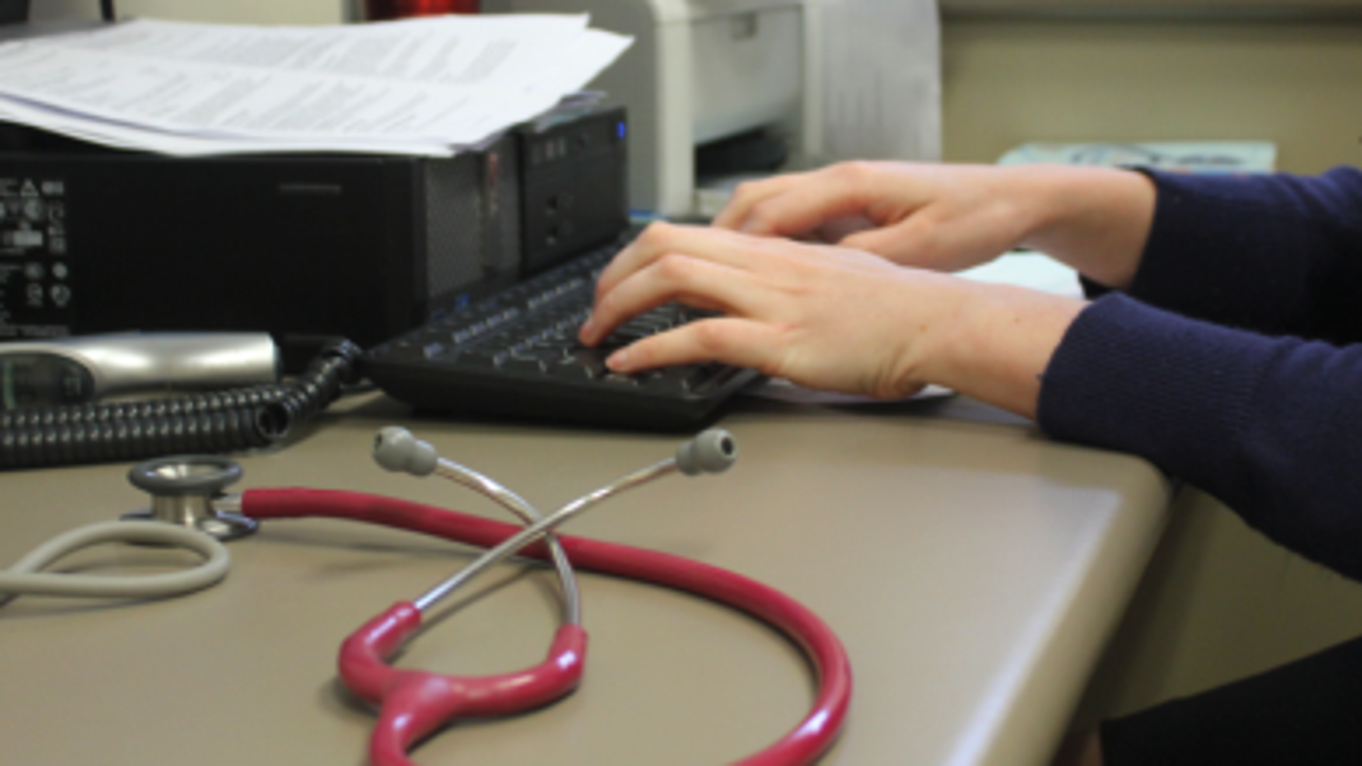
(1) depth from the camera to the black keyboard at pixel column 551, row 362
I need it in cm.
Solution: 106.8 centimetres
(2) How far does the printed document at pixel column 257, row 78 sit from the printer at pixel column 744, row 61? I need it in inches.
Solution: 17.1 inches
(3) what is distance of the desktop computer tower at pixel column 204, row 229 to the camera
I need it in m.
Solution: 1.162 metres
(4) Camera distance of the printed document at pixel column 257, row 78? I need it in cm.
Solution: 125.9 centimetres
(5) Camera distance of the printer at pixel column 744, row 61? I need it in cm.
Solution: 162.3 centimetres
